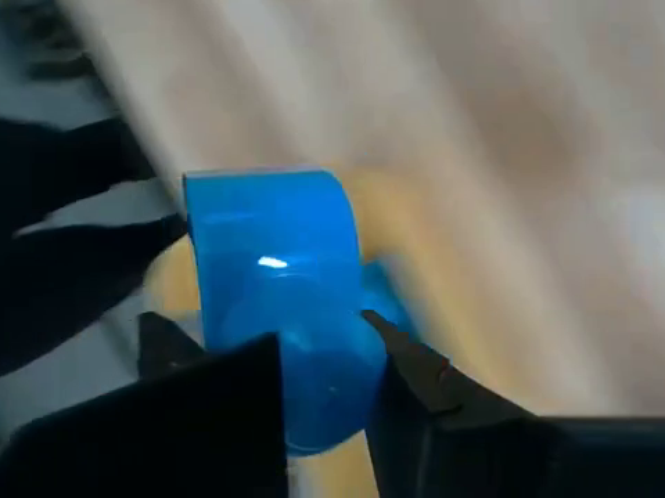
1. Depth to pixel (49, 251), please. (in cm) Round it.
About 63 centimeters.
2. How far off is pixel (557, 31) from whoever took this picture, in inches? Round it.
About 8 inches.
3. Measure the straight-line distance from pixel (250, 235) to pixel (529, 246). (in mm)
About 186 millimeters.
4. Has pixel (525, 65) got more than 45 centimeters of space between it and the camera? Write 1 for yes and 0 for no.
0
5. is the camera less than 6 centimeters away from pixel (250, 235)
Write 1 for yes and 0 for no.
0
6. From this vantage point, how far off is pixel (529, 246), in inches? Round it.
About 9 inches.
